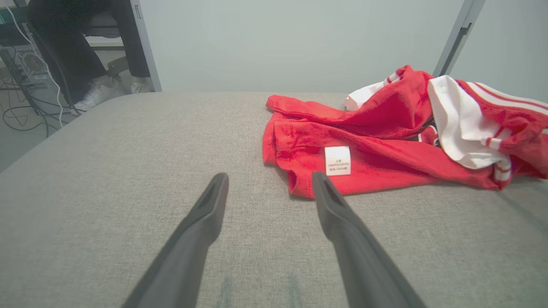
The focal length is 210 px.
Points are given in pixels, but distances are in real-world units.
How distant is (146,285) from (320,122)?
0.251 meters

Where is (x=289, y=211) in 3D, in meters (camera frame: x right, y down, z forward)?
(0.016, 0.057, 0.197)

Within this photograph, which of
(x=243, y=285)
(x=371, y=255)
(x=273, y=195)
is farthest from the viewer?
(x=273, y=195)

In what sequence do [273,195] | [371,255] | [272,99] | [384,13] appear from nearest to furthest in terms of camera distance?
[371,255]
[273,195]
[272,99]
[384,13]

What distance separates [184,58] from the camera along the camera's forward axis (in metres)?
0.686

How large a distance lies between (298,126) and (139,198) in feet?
0.573

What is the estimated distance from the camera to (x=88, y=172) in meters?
0.234

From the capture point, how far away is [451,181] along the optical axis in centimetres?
23.0

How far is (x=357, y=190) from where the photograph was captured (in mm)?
212

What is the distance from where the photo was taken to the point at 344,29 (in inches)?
25.13

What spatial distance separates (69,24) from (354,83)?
1.137 m

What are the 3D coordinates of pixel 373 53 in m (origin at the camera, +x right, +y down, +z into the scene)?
(0.330, -0.315, 0.682)

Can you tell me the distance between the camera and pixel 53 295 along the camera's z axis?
5.72 inches

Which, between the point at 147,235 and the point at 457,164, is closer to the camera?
the point at 147,235

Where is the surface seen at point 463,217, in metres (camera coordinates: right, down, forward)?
(0.184, 0.064, 0.197)

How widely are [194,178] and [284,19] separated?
588mm

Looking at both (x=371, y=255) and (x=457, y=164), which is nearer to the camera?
(x=371, y=255)

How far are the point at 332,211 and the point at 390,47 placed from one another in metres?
0.779

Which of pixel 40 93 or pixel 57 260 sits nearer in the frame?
pixel 57 260

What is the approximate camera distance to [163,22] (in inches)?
24.45

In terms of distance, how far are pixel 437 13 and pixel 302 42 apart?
1.356ft

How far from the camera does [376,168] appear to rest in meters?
0.228

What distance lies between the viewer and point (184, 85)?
2.431 ft
